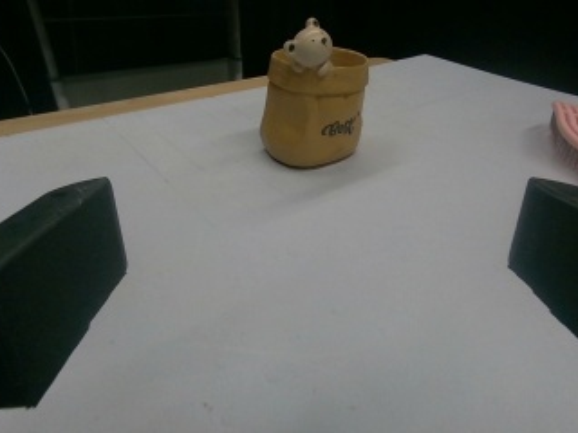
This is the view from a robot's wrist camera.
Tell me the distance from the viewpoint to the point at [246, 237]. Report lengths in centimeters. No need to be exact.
Approx. 24 centimetres.

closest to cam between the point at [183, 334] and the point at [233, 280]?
The point at [183, 334].

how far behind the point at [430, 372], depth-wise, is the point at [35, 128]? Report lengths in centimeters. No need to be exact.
Approx. 19 centimetres.

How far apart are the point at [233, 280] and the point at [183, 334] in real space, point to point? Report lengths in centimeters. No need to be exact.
Approx. 4 centimetres.

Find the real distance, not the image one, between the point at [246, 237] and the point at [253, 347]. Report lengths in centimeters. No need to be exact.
Approx. 8 centimetres.

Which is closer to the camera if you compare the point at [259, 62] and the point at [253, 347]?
The point at [253, 347].

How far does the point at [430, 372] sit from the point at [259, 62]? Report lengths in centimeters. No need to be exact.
Approx. 199 centimetres.

